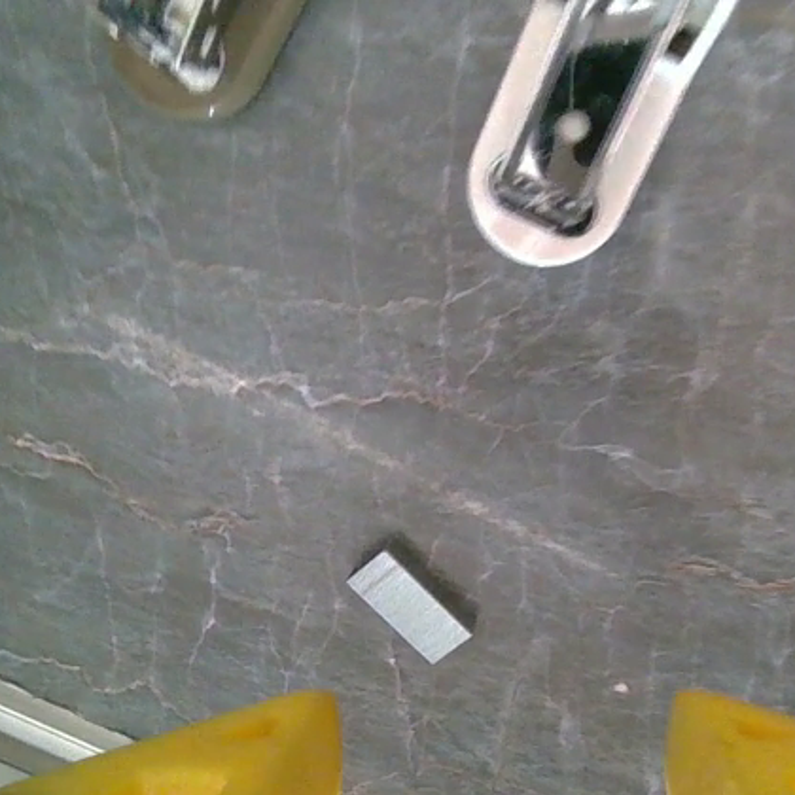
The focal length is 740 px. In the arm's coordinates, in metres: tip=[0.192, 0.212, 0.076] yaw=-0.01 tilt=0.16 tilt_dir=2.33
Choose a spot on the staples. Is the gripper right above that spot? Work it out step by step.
Staples: at (411, 604)
Where the gripper would land: (538, 516)
Gap right in the picture ≈ -0.026 m
Gap up in the picture ≈ -0.019 m
Picture right, in the arm's axes = (cos(yaw), sin(yaw)) = (cos(-0.01), sin(-0.01)) = (1.000, -0.010)
Picture up, in the arm's axes = (-sin(yaw), cos(yaw)) = (0.010, 1.000)
Move = gap right * picture right + gap up * picture up = -0.026 * (1.000, -0.010) + (-0.019) * (0.010, 1.000) = (-0.026, -0.019) m
Target = tip + move = (0.192, 0.212) + (-0.026, -0.019) = (0.166, 0.193) m
Length of the move = sqrt((-0.026)^2 + (-0.019)^2) = 0.032 m
Lined up (within 0.02 m)? 0.032 >= 0.02, so no
